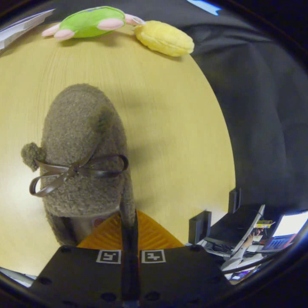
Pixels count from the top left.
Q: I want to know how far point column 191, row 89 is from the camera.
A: 30.6 centimeters
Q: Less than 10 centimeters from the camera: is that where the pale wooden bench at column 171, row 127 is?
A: No
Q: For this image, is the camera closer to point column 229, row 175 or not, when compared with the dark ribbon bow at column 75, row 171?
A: No
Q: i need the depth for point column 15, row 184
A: 10.1 centimeters
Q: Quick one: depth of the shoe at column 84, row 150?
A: 9.7 centimeters
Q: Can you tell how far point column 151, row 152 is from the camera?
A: 21.3 centimeters
